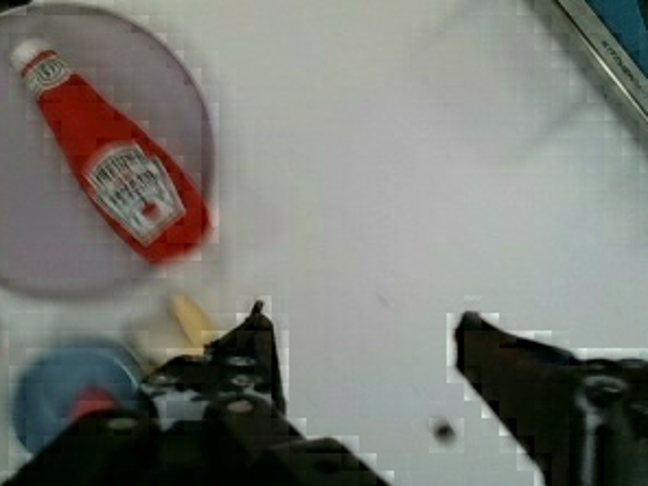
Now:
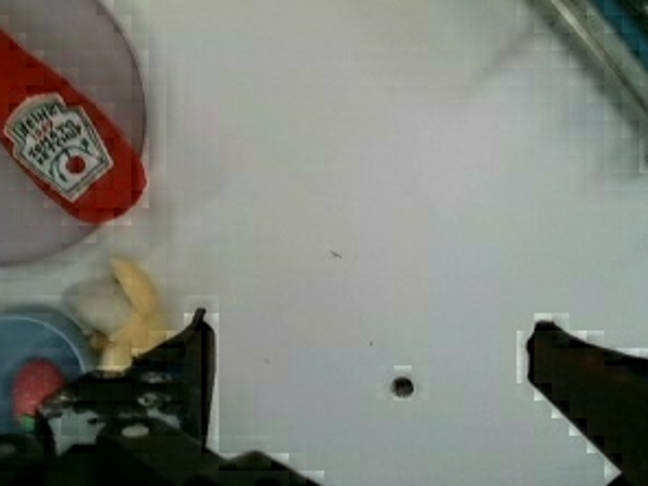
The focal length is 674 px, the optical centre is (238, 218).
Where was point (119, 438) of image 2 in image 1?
on the gripper
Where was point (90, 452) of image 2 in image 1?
on the gripper
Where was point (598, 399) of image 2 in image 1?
on the gripper
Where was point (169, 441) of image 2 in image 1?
on the gripper
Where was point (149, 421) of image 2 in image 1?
on the gripper
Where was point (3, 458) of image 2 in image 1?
on the gripper
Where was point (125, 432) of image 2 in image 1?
on the gripper
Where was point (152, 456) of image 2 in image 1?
on the gripper
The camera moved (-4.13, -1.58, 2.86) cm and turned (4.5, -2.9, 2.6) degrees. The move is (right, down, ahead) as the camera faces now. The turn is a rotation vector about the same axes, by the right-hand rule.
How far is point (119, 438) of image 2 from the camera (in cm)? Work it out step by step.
Match in image 1: it moves with the camera, so can't triangulate
Estimated depth: about 9.9 cm
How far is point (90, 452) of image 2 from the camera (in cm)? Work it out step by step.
Match in image 1: it moves with the camera, so can't triangulate
Estimated depth: about 10.4 cm
